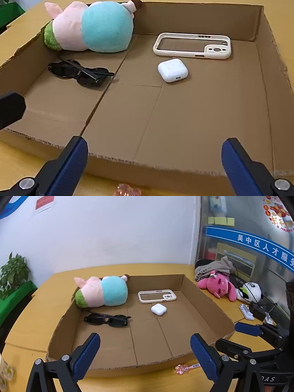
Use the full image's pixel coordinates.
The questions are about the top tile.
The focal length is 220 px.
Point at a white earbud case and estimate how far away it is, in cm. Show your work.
Location: (172, 71)
Endpoints: (160, 74), (185, 66)
Apparent span = sqrt((185 - 160)^2 + (74 - 66)^2) = 26 px
Real span ≈ 4.3 cm
Distance = focal length * real span / apparent span = 220 * 4.3 / 26 = 36.4 cm
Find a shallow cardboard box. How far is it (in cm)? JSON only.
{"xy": [277, 83], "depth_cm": 25.7}
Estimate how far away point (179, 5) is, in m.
0.43
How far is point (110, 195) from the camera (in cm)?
22.1
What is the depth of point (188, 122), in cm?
28.9
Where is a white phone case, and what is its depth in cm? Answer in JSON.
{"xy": [218, 51], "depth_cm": 39.5}
